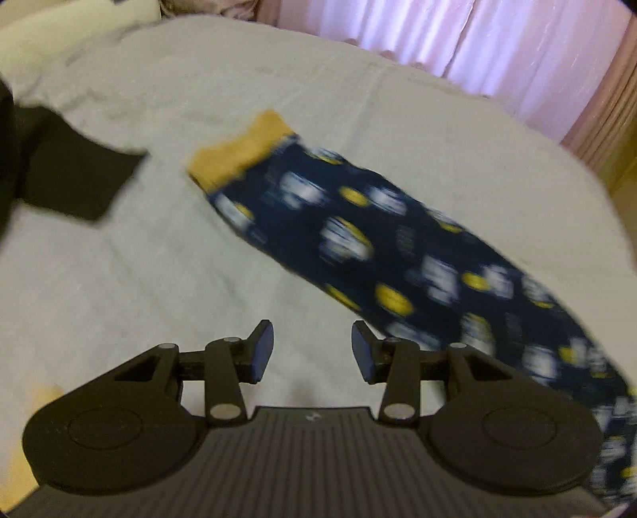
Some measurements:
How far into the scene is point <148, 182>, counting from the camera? Around 35.5 cm.
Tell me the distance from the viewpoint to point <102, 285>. Depth: 26.6 cm.
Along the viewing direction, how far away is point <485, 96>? 125.5 cm.
